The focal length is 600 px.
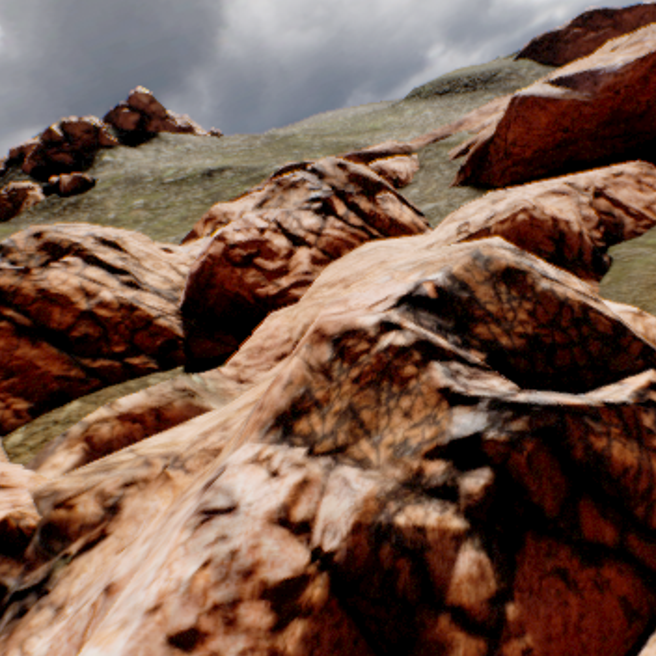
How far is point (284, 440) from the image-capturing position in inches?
435

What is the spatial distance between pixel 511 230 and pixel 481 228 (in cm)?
133

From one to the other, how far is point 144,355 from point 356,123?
59.4 m

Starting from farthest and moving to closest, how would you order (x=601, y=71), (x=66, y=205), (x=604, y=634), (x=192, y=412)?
(x=66, y=205) → (x=601, y=71) → (x=192, y=412) → (x=604, y=634)

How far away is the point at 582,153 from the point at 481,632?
38.3 meters

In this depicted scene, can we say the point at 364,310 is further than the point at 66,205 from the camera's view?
No

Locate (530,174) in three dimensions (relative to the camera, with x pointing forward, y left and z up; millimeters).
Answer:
(40400, -14016, 10502)

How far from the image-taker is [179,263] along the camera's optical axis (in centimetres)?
3639

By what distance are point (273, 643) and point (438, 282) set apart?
7.52m

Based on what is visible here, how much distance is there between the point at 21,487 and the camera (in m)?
17.8

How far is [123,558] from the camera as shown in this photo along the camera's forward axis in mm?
12935

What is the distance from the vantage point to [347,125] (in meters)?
79.9

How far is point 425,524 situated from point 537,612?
201 cm

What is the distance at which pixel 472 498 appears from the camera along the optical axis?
8675mm

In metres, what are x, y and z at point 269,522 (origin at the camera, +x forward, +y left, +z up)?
(8.99, 0.85, -2.96)

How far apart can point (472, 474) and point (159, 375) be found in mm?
21337

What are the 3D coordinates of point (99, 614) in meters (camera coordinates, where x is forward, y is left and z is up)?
(11.51, 4.25, -5.43)

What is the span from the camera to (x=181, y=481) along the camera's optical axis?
586 inches

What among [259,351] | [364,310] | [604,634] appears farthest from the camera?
[259,351]

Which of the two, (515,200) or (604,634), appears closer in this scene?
(604,634)

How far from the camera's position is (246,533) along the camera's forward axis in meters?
8.76

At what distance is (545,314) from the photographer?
12.5 meters

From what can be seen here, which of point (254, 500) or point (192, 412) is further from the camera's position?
point (192, 412)
